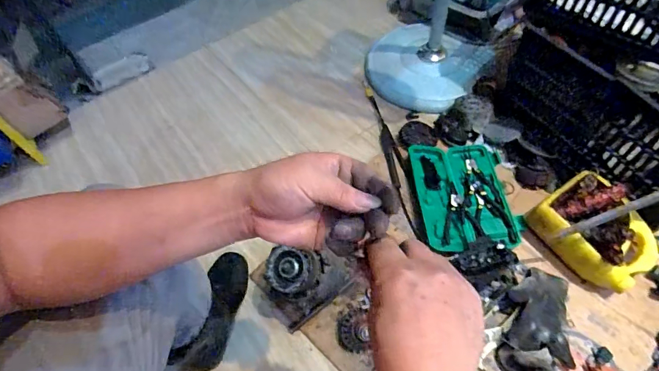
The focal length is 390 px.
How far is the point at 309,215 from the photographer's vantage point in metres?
0.318

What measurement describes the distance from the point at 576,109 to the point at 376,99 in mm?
521

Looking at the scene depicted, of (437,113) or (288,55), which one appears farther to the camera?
(288,55)

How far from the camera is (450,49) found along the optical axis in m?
1.238

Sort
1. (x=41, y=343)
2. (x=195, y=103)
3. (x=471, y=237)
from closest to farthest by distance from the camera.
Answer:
(x=41, y=343), (x=471, y=237), (x=195, y=103)

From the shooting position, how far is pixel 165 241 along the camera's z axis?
33.0cm

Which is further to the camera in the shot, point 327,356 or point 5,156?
point 5,156

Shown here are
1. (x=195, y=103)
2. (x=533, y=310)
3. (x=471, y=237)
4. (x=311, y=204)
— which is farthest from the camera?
(x=195, y=103)

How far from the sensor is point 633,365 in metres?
0.723

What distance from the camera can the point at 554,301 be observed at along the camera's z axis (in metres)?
0.771

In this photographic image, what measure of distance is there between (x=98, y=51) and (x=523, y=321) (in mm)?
1492

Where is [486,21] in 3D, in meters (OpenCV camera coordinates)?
(0.499, -0.524, 1.243)

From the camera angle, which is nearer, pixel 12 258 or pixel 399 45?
pixel 12 258

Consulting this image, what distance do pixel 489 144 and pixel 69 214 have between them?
0.991m

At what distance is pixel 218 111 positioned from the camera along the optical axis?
1194 millimetres

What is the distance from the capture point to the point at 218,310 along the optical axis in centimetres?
72.4

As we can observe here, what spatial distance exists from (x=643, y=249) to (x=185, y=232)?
0.905 meters

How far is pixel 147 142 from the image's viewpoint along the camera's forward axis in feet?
3.946

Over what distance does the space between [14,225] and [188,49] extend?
1134 millimetres

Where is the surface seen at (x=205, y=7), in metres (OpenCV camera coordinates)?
(-0.471, -0.678, 1.485)

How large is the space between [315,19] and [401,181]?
2.347ft

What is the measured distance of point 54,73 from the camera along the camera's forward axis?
1238 millimetres

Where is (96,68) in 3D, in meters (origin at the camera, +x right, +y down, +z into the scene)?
(-0.811, -0.409, 1.363)
